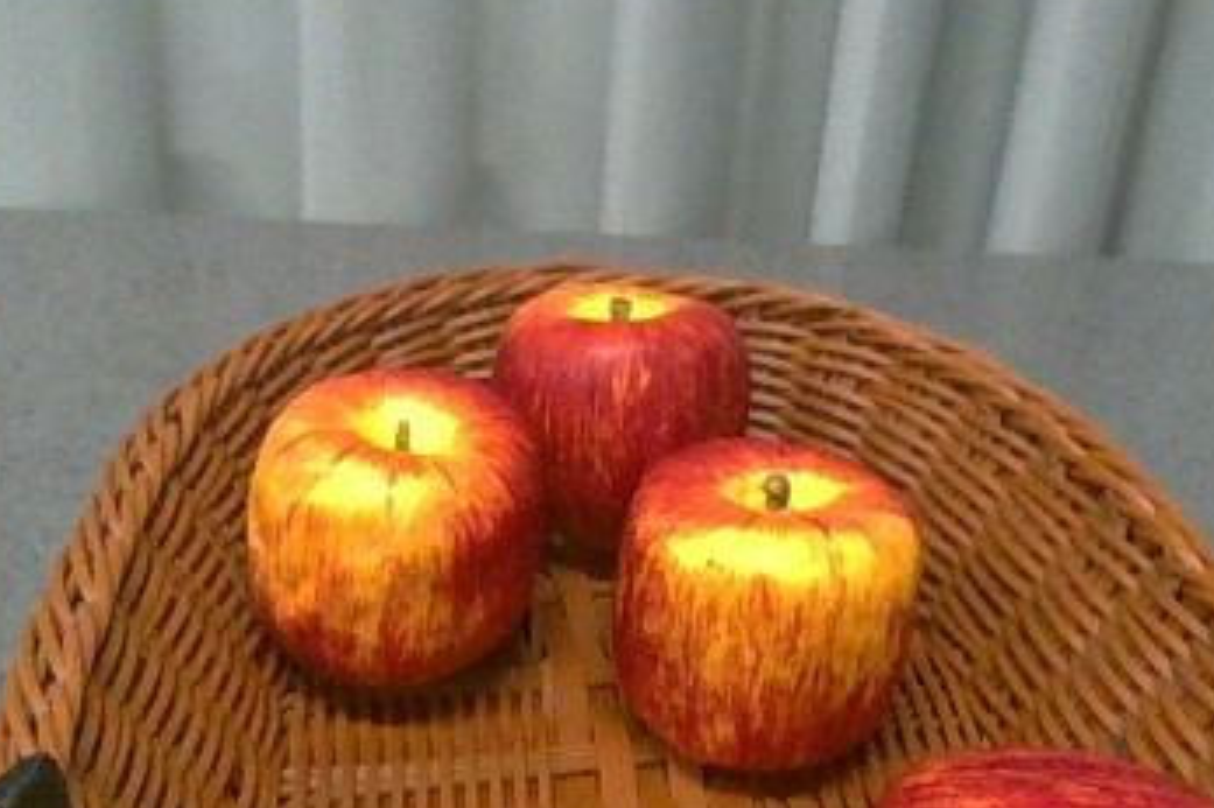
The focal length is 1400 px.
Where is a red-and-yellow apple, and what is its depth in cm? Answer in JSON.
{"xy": [397, 522], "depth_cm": 29.3}
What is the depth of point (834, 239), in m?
0.659
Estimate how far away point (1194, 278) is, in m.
0.633
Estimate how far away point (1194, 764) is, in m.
0.271
